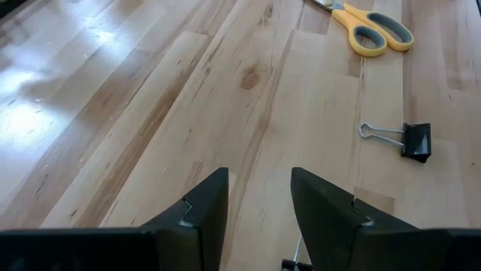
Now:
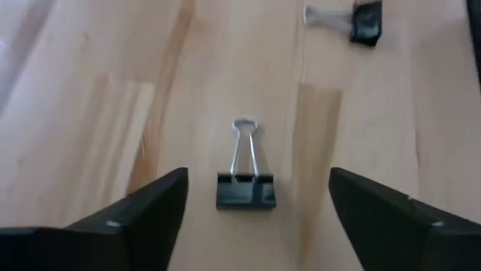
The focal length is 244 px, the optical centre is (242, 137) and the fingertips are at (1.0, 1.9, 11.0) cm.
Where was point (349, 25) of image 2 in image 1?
[400, 142]
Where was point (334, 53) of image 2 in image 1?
[386, 164]
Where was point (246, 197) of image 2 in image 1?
out of view
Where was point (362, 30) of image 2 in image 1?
[412, 147]
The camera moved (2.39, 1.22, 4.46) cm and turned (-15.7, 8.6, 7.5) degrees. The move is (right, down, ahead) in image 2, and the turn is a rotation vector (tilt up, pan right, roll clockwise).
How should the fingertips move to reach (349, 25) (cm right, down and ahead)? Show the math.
Match in image 1: (400, 142)
Lens distortion: small
Corrected for the turn = (400, 142) rotated by (15.7, -8.6, -7.5) degrees = (353, 58)
Disparity in y = 58 - 25 = 33 px
Pixels from centre = 58 - 137 = -79 px
Depth = (focal length * move down - pixels from centre * move ahead) / disparity = (244 * 1.22 - (-79) * 4.46) / 33 = (297.68 - (-352.34)) / 33 = 650.02 / 33 = 19.7 cm
Right of the camera: about 8.8 cm
Down from the camera: about -9.1 cm
From the fingertips = (right, down, depth) - fingertips = (8.8, -9.1, 19.7) - (1.0, 1.9, 11.0) = (7.8, -11.0, 8.7) cm
If I closed now, would that point be between the fingertips? no
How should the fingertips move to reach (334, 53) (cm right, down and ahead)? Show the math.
Match in image 1: (386, 164)
Lens distortion: small
Corrected for the turn = (386, 164) rotated by (15.7, -8.6, -7.5) degrees = (340, 81)
Disparity in y = 81 - 53 = 28 px
Pixels from centre = 81 - 137 = -56 px
Depth = (focal length * move down - pixels from centre * move ahead) / disparity = (244 * 1.22 - (-56) * 4.46) / 28 = (297.68 - (-249.76)) / 28 = 547.44 / 28 = 19.6 cm
Right of the camera = (x - centre x) * depth / focal length = (334 - 242) * 19.6 / 244 = 7.4 cm
Down from the camera = (y - centre y) * depth / focal length = (53 - 137) * 19.6 / 244 = -6.7 cm
From the fingertips = (right, down, depth) - fingertips = (7.4, -6.7, 19.6) - (1.0, 1.9, 11.0) = (6.4, -8.6, 8.6) cm
If I closed now, would that point be between the fingertips? no
